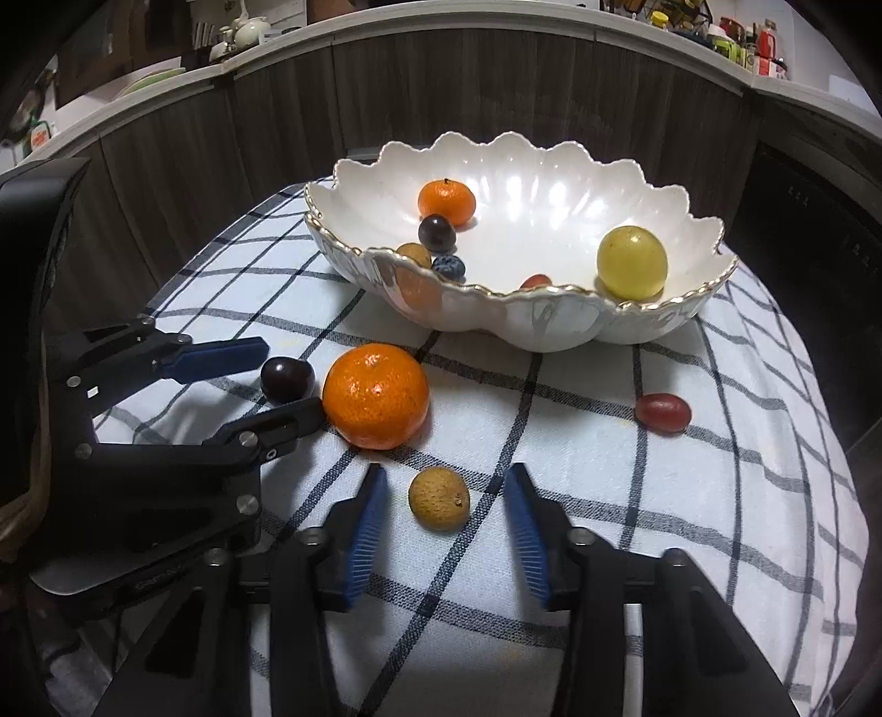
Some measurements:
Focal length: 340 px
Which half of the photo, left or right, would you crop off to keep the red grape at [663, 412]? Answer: left
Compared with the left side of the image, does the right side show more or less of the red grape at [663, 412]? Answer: more
